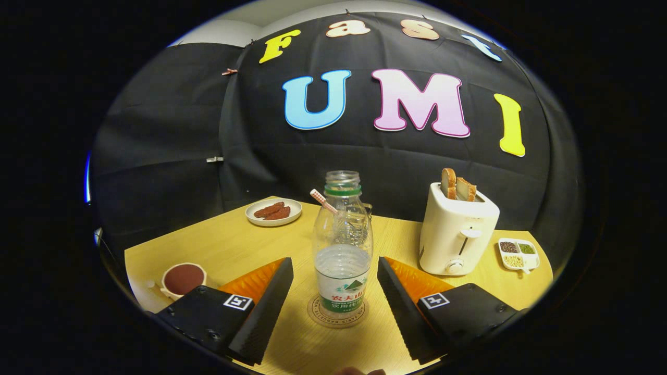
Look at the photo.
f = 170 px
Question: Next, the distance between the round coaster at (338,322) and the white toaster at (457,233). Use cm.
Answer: Approx. 22.8 centimeters.

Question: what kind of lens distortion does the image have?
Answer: strong fisheye, with black corners

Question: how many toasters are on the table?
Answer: there's one toaster.

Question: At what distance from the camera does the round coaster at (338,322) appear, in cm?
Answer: Approx. 16.5 centimeters.

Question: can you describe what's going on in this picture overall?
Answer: a gripper with two orange and black fingers is reaching toward a clear plastic bottle on a light wooden table. around it are a toaster, a plate of brown food, a cup with something dark in it and a small divided dish. behind the table is a black cloth backdrop with colorful letters on it.

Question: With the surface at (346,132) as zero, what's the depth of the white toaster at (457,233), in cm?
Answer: Approx. -38.0 centimeters.

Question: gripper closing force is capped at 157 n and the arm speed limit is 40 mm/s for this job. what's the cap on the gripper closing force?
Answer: it's capped at 157 n.

